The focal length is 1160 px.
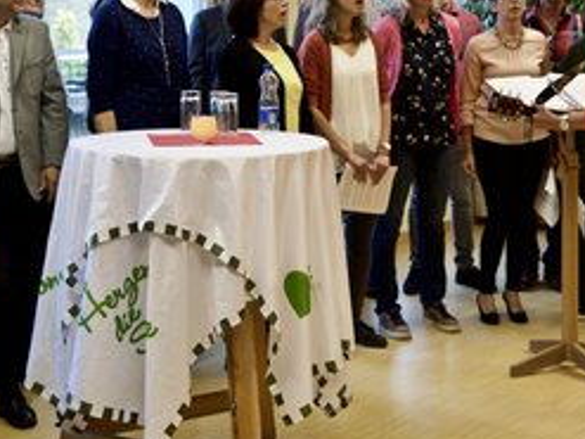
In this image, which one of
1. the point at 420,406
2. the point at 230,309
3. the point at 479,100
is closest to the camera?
the point at 230,309

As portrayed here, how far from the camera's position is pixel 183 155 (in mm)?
2906

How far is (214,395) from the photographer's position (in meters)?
3.45

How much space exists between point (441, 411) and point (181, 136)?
1.43 m

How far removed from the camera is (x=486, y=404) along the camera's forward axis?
4.11 m

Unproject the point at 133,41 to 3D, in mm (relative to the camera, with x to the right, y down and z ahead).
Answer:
(-546, -613, 4011)

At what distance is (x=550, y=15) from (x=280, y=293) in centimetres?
283

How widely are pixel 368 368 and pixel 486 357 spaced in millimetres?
501

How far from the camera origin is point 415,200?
5.08m

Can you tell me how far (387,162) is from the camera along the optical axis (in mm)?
4430

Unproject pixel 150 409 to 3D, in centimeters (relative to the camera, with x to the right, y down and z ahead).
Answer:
(-35, 47, 296)

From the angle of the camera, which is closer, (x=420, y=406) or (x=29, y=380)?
(x=29, y=380)

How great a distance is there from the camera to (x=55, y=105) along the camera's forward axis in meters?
4.24

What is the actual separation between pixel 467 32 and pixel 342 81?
1.39 m

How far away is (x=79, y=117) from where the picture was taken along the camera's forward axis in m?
5.53

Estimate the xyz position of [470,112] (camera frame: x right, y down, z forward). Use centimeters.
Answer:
(78, -47, 504)

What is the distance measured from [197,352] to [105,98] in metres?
1.36

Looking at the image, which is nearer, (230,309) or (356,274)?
(230,309)

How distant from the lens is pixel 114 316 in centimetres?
299

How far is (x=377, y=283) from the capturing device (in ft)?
16.5

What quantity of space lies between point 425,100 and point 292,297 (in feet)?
6.32

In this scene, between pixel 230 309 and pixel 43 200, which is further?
pixel 43 200

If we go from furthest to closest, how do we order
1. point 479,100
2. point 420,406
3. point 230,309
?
point 479,100, point 420,406, point 230,309
